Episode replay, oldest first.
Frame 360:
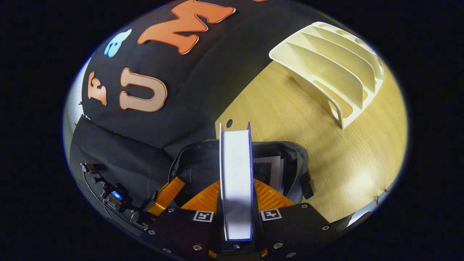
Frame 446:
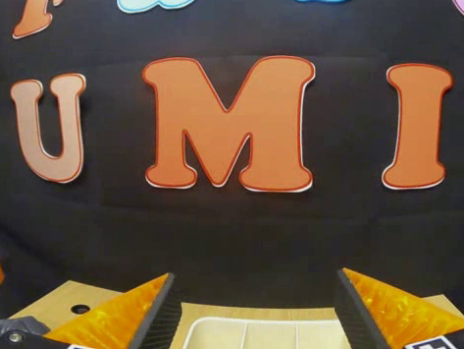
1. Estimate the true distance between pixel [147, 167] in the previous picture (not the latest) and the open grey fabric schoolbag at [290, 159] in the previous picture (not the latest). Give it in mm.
855
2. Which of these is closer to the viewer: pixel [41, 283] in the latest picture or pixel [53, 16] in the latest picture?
pixel [53, 16] in the latest picture
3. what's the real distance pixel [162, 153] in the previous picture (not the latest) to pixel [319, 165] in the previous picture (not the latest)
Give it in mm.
982
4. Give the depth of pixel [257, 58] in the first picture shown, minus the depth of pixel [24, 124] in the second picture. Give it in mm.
-255
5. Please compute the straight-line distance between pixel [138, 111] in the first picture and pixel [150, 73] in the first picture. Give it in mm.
291
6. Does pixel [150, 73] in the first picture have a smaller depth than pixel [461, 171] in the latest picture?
yes
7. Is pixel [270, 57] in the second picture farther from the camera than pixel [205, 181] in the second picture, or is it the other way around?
pixel [205, 181] in the second picture
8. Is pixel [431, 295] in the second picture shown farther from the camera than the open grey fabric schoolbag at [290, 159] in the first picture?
yes
